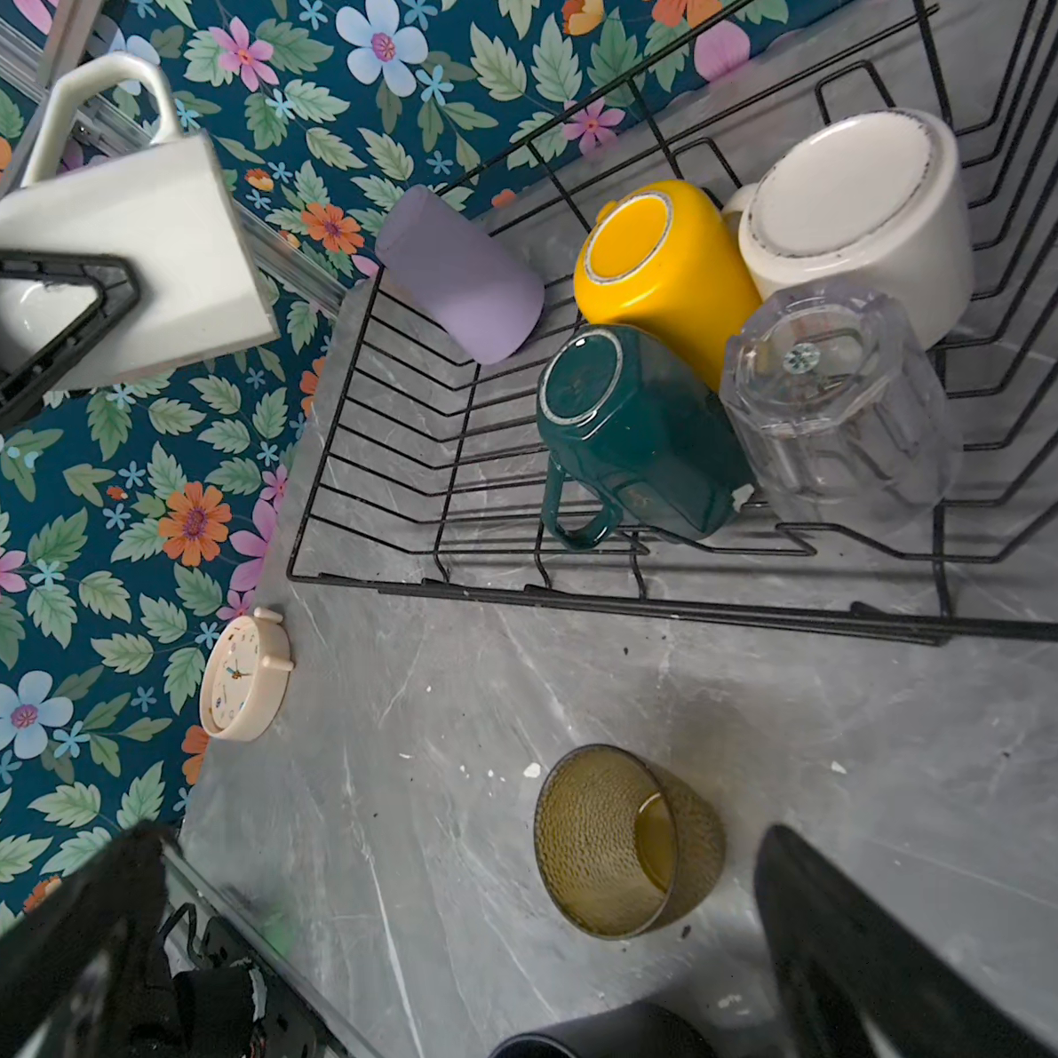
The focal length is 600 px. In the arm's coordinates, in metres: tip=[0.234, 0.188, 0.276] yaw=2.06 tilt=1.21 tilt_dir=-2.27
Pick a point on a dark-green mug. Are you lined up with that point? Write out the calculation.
Dark-green mug: at (633, 424)
Where the gripper would land if lowered straight down: (893, 901)
Gap right in the image ≈ -0.009 m
Gap up in the image ≈ 0.171 m
Image right, in the arm's axes = (cos(yaw), sin(yaw)) = (cos(2.06), sin(2.06)) = (-0.470, 0.883)
Image up, in the arm's axes = (-sin(yaw), cos(yaw)) = (-0.883, -0.470)
Move = gap right × image right + gap up × image up = -0.009 × (-0.470, 0.883) + 0.171 × (-0.883, -0.470) = (-0.147, -0.088) m
New position = tip + move = (0.234, 0.188) + (-0.147, -0.088) = (0.087, 0.100) m
Distance to move = √((-0.147)² + (-0.088)²) = 0.171 m
Lined up (within 0.02 m)? 0.171 ≥ 0.02, so no
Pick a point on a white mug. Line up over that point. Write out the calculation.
White mug: at (858, 209)
Where the gripper would land if lowered straight down: (893, 901)
Gap right in the image ≈ 0.097 m (as if seen from straight overhead; perspective puts the point's pixel left of the landing spot)
Gap up in the image ≈ 0.227 m
Image right, in the arm's axes = (cos(yaw), sin(yaw)) = (cos(2.06), sin(2.06)) = (-0.470, 0.883)
Image up, in the arm's axes = (-sin(yaw), cos(yaw)) = (-0.883, -0.470)
Move = gap right × image right + gap up × image up = 0.097 × (-0.470, 0.883) + 0.227 × (-0.883, -0.470) = (-0.246, -0.021) m
New position = tip + move = (0.234, 0.188) + (-0.246, -0.021) = (-0.012, 0.167) m
Distance to move = √((-0.246)² + (-0.021)²) = 0.247 m
Lined up already (within 0.02 m)? 0.247 ≥ 0.02, so no
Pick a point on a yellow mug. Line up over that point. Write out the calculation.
Yellow mug: at (663, 279)
Where the gripper would land if lowered straight down: (893, 901)
Gap right in the image ≈ 0.021 m (as if seen from straight overhead; perspective puts the point's pixel left of the landing spot)
Gap up in the image ≈ 0.243 m
Image right, in the arm's axes = (cos(yaw), sin(yaw)) = (cos(2.06), sin(2.06)) = (-0.470, 0.883)
Image up, in the arm's axes = (-sin(yaw), cos(yaw)) = (-0.883, -0.470)
Move = gap right × image right + gap up × image up = 0.021 × (-0.470, 0.883) + 0.243 × (-0.883, -0.470) = (-0.224, -0.096) m
New position = tip + move = (0.234, 0.188) + (-0.224, -0.096) = (0.010, 0.092) m
Distance to move = √((-0.224)² + (-0.096)²) = 0.244 m
Lined up already (within 0.02 m)? 0.244 ≥ 0.02, so no
